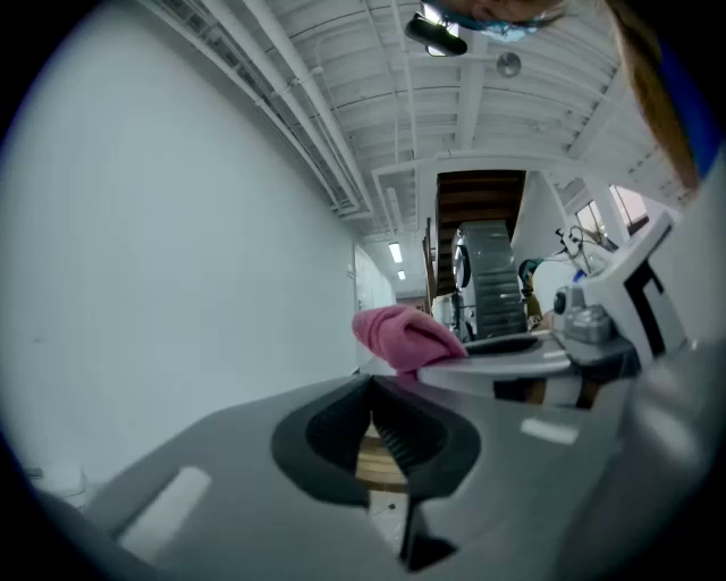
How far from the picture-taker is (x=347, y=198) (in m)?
1.92

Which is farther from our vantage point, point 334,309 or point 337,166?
point 334,309

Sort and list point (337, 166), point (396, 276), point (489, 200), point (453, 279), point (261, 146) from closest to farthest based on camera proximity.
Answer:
point (261, 146) < point (337, 166) < point (489, 200) < point (453, 279) < point (396, 276)

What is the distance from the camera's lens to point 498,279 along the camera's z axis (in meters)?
1.31

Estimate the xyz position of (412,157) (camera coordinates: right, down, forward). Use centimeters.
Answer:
(51.0, -148.5, 157.7)

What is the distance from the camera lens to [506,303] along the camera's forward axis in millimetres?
1271

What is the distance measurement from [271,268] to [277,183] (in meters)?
0.68

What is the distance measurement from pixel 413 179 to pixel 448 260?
4.479 feet

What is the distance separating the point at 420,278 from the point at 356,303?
238.4 cm

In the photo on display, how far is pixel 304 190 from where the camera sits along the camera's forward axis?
144.6cm

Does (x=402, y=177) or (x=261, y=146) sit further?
(x=402, y=177)

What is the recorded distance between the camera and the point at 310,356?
1.32 m

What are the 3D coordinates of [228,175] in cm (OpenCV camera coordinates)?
(-76.4, -64.6, 69.0)

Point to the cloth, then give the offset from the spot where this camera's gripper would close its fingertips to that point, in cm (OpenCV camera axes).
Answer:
(403, 336), offset (1.5, -2.6, -0.8)

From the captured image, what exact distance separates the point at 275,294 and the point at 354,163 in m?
1.32

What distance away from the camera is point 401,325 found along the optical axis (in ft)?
0.34

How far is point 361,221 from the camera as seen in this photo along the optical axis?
2.74 m

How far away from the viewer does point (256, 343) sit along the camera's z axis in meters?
0.85
